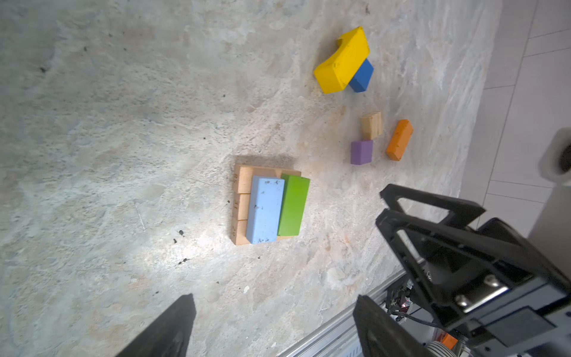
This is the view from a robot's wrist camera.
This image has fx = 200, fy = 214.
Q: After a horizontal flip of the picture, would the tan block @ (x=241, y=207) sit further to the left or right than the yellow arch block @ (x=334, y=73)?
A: right
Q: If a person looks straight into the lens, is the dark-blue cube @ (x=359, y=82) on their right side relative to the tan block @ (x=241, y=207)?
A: no
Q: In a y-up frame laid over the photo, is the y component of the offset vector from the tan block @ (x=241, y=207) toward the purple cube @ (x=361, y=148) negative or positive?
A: positive
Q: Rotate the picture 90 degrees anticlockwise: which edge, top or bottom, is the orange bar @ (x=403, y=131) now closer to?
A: top
